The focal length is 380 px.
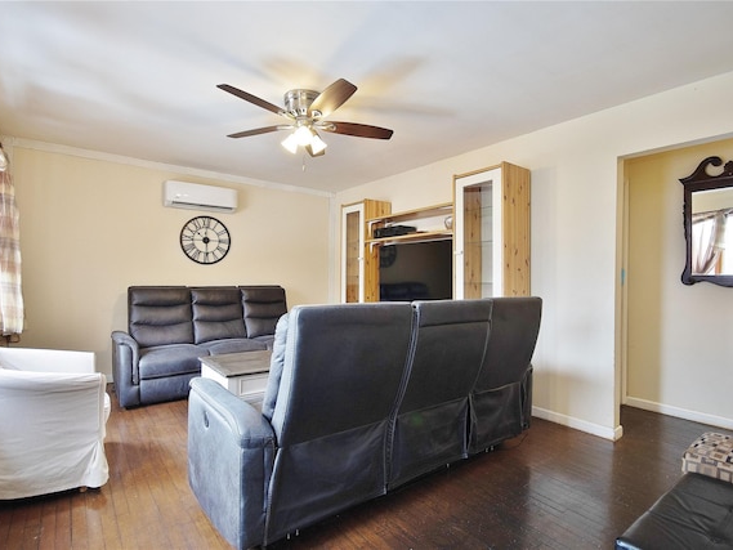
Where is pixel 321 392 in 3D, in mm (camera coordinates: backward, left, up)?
(-1517, 181, -467)

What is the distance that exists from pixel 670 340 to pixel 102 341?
5523 mm

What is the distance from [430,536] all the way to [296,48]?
2.59m

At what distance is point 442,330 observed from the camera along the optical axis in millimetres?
1883

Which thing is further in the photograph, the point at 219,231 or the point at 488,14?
the point at 219,231

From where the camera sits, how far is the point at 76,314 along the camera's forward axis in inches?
152

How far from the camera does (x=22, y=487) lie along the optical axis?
1847mm

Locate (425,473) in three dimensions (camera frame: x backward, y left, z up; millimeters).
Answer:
(-2176, -333, -1124)

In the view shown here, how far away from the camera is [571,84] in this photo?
260 cm

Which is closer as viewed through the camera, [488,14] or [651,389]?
[488,14]

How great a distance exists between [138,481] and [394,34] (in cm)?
284

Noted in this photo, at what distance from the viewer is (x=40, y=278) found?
145 inches

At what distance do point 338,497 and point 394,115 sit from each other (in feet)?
8.75

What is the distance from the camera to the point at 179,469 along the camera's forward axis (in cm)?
227

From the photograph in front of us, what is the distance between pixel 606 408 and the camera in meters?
2.95

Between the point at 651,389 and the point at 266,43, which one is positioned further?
the point at 651,389

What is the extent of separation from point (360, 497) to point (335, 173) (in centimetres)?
377

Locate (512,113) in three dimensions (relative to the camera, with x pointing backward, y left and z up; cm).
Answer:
(-305, -114, 127)

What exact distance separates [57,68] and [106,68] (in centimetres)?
31

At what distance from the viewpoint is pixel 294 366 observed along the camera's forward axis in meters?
1.44

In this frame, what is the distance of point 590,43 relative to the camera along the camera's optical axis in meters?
2.15

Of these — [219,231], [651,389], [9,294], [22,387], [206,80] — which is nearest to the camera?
[22,387]

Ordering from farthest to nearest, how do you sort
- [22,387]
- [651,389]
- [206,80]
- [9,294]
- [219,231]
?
1. [219,231]
2. [651,389]
3. [9,294]
4. [206,80]
5. [22,387]
